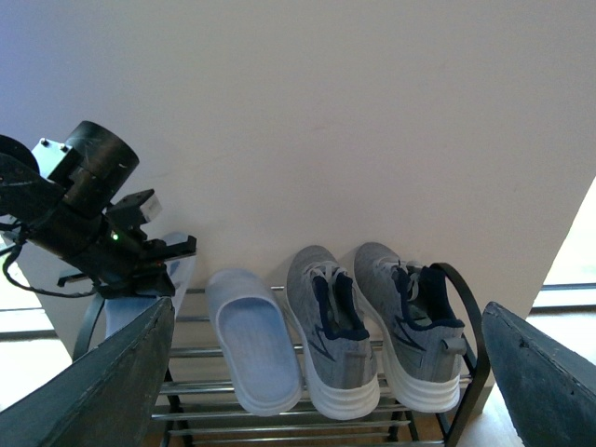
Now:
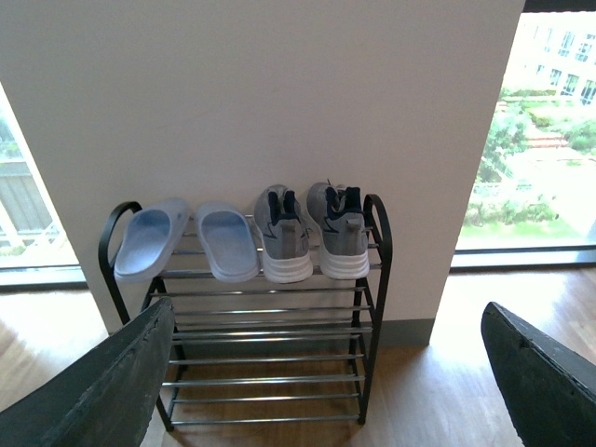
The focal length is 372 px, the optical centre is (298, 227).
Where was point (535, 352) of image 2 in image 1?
on the gripper
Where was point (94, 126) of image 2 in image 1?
hidden
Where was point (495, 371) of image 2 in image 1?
on the gripper
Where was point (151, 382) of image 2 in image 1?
on the gripper
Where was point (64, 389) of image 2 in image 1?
on the gripper
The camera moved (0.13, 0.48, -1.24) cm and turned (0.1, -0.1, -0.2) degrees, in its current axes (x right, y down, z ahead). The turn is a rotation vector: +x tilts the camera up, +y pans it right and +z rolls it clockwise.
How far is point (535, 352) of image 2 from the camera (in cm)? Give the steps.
Same point in image 1: it moves with the camera, so can't triangulate
Estimated depth: about 7.9 cm
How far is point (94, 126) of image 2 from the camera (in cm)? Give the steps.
Same point in image 1: hidden, so can't triangulate
Estimated depth: about 61.0 cm
